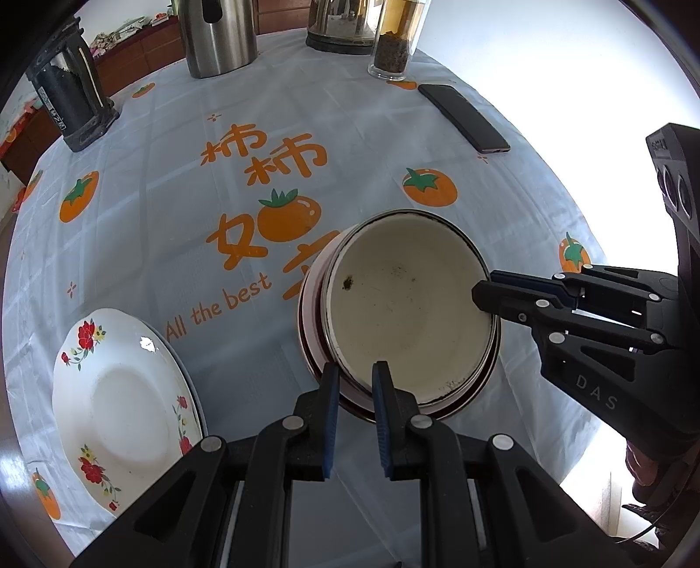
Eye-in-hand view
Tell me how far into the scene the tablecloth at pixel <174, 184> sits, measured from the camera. 22.4 cm, roughly.
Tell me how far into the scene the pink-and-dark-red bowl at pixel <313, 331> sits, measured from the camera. 13.4 cm, roughly.
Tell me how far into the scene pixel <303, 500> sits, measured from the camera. 16.6 cm, roughly.
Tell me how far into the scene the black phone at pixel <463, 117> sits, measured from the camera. 30.0 cm, roughly.
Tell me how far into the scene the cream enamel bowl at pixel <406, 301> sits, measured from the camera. 18.2 cm, roughly.
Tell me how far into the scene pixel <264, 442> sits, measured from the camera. 6.8 cm, roughly.
